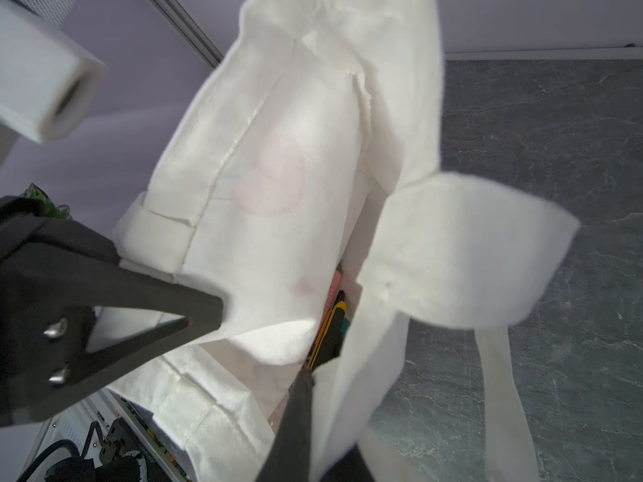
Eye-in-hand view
The 3D distance between the spot at pixel column 334, row 68 and the spot at pixel column 343, row 437 comes to 13.8 cm.
Along the viewing axis, the spot at pixel column 239, row 234 lies beyond the spot at pixel column 343, row 437 by 7.2 cm.
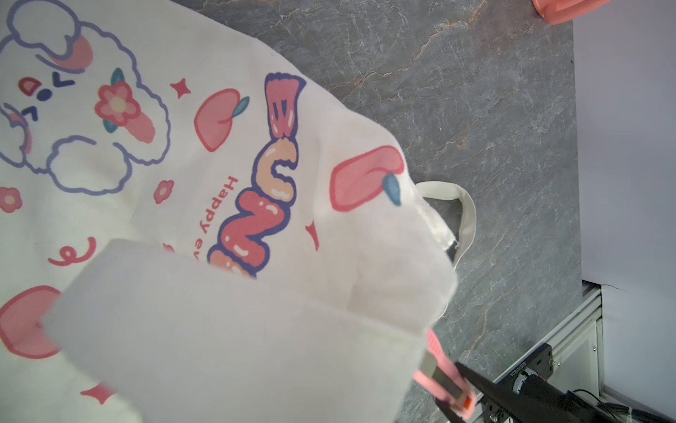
The 3D distance between the spot at pixel column 488, row 369 and the spot at pixel column 445, row 176 comes to 34.4 cm.
Along the viewing axis, the spot at pixel column 617, row 294 lies beyond the spot at pixel column 138, row 137 by 34.8 cm.
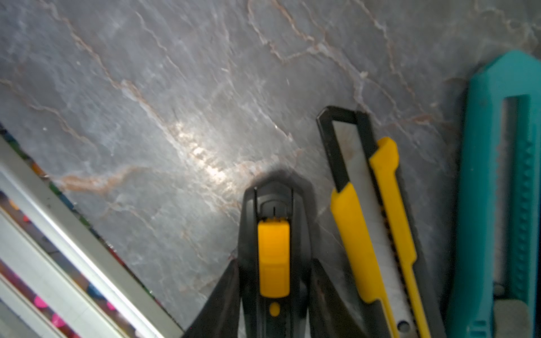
The 3D distance between the slim yellow-and-black cutter near column 369, row 222 and the grey marble-patterned tabletop near column 146, row 88 comes to 11.0 cm.
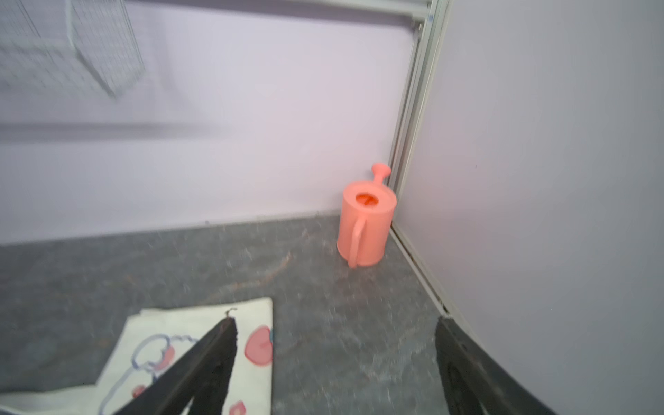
The 3D distance between the pink watering can near column 366, row 230 and the spot at pixel column 347, row 129 comes to 21.6 cm.
